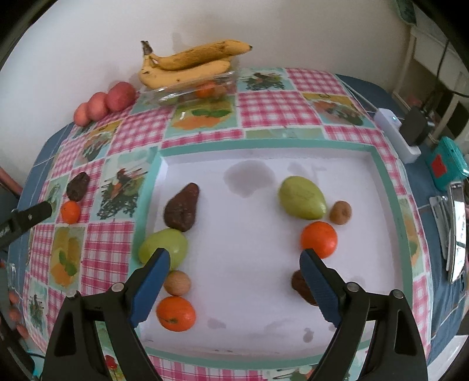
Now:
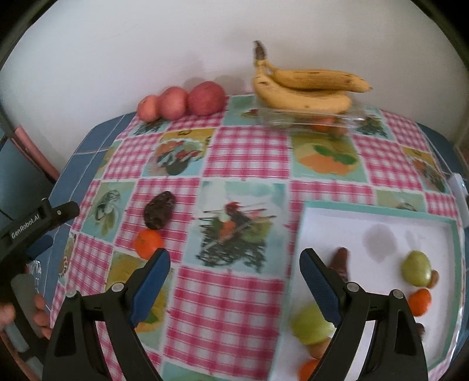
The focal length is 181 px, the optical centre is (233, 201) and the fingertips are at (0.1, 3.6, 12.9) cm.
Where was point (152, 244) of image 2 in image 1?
[71, 211]
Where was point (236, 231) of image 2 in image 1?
[121, 189]
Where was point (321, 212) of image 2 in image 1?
[179, 160]
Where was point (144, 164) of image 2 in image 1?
[75, 159]
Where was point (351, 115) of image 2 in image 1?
[228, 75]
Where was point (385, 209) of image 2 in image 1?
[245, 142]
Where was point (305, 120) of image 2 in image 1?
[184, 91]
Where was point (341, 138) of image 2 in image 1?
[221, 98]
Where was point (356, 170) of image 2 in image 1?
[227, 119]
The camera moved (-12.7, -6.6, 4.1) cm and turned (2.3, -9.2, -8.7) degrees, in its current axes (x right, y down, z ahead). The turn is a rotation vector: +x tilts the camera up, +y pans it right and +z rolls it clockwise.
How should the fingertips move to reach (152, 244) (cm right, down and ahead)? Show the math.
Match in image 1: (71, 211)
Lens distortion: too large to triangulate
Estimated depth ≈ 19.2 cm
Right of the camera ≈ -9.5 cm
Down from the camera ≈ 5.0 cm
Offset = (right, down, depth) - fingertips = (-9.5, 5.0, 19.2) - (0.1, 3.6, 12.9) = (-9.6, 1.4, 6.3) cm
Between the fingers? no
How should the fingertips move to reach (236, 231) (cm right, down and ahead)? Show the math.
Match in image 1: (121, 189)
Lens distortion: too large to triangulate
Estimated depth ≈ 21.2 cm
Right of the camera = (x - centre x) · depth / focal length = (236 - 233) · 21.2 / 181 = 0.4 cm
Down from the camera = (y - centre y) · depth / focal length = (231 - 201) · 21.2 / 181 = 3.5 cm
Offset = (right, down, depth) - fingertips = (0.4, 3.5, 21.2) - (0.1, 3.6, 12.9) = (0.3, -0.1, 8.3) cm
Between the fingers? no
